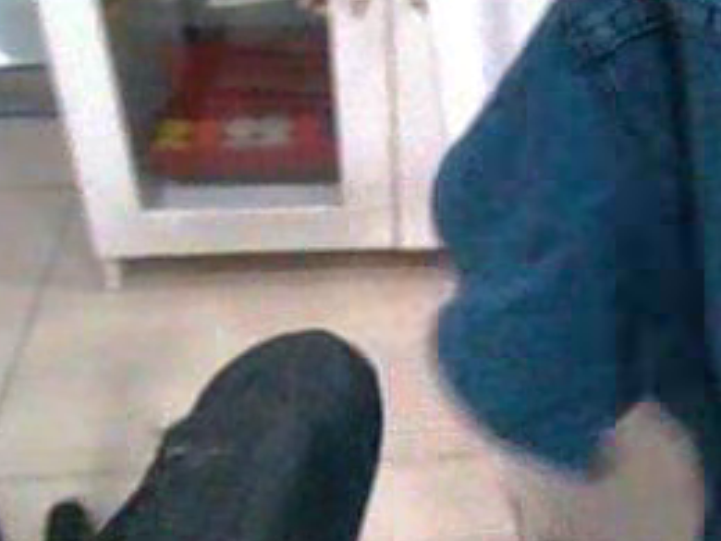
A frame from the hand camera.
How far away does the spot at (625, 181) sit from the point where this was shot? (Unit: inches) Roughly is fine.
16in

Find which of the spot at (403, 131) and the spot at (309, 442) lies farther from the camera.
The spot at (403, 131)

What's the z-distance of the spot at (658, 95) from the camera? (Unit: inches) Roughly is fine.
15in

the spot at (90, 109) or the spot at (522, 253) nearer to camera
The spot at (522, 253)

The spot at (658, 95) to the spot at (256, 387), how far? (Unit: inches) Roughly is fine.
12in

